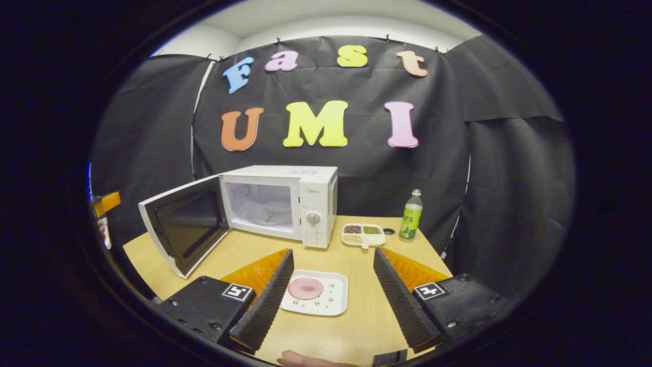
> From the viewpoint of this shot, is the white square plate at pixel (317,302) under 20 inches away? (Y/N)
Y.
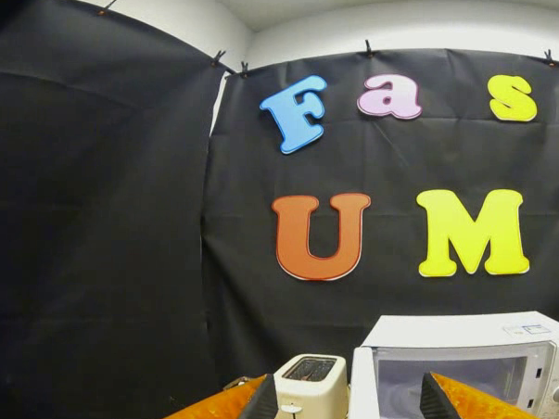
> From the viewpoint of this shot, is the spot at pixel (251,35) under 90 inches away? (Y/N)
Y.
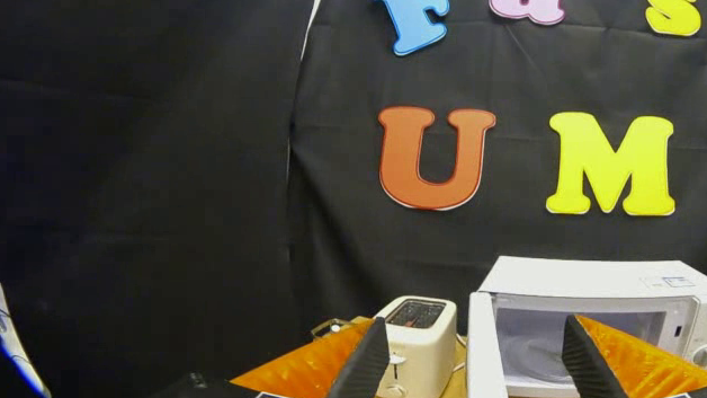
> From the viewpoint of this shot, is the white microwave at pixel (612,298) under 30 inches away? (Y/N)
Y.
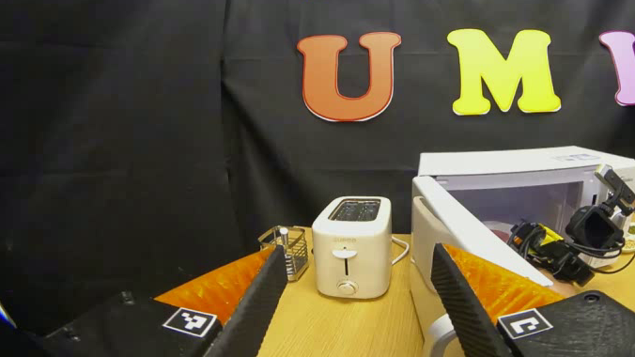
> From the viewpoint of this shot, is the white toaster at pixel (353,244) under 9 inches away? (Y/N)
N.
